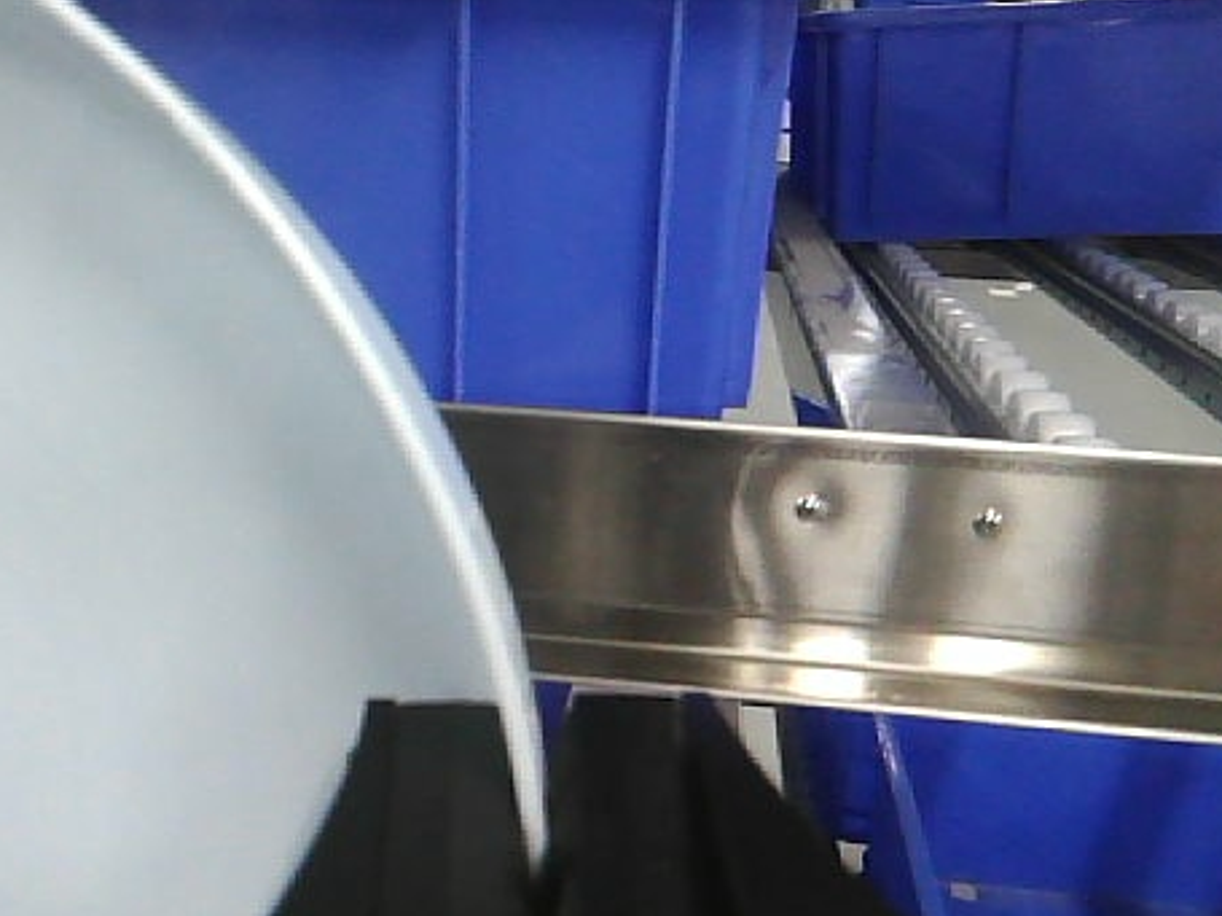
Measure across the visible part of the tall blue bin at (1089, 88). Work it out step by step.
True span: about 16.0 cm
Edges: (1088, 2), (1093, 231)
Apparent span = sqrt((1093 - 1088)^2 + (231 - 2)^2) = 229 px
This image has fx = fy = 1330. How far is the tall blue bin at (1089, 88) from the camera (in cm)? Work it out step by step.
Distance from the camera = focal length * true span / apparent span = 1330 * 16.0 / 229 = 92.9 cm
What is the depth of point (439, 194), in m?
0.414
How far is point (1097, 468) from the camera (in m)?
0.434
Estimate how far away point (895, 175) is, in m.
0.986
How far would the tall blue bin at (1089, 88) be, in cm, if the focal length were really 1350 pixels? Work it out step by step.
Distance from the camera = focal length * true span / apparent span = 1350 * 16.0 / 229 = 94.3 cm
